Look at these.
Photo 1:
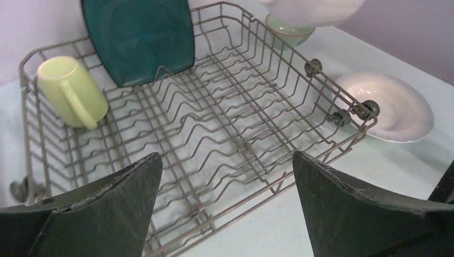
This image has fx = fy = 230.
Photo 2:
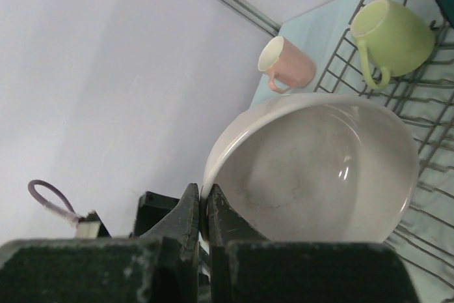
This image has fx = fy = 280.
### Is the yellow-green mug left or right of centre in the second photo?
Right.

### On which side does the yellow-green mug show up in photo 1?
Left.

